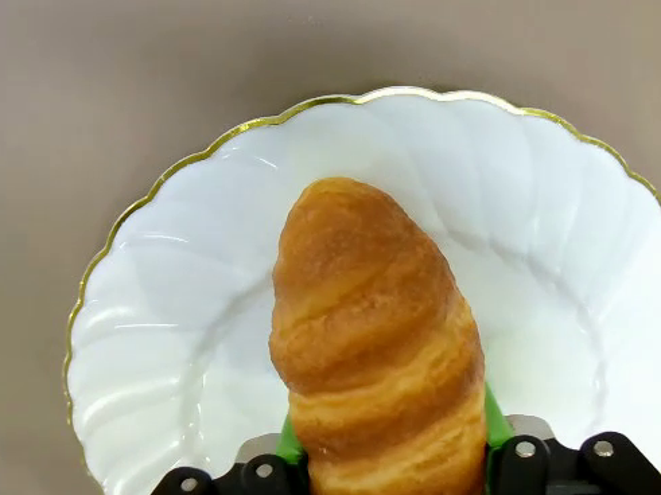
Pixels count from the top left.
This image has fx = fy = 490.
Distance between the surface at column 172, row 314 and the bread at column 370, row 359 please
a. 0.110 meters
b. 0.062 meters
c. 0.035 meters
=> b. 0.062 meters
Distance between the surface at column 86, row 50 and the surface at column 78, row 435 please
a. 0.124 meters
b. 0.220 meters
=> a. 0.124 meters
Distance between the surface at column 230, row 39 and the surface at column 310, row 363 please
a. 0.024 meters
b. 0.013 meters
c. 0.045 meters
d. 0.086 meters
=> d. 0.086 meters
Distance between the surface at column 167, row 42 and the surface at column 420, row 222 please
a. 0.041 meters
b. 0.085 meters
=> b. 0.085 meters
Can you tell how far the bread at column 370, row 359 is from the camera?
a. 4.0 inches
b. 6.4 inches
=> a. 4.0 inches
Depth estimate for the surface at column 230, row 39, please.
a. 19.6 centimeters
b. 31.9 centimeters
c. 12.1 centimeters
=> c. 12.1 centimeters
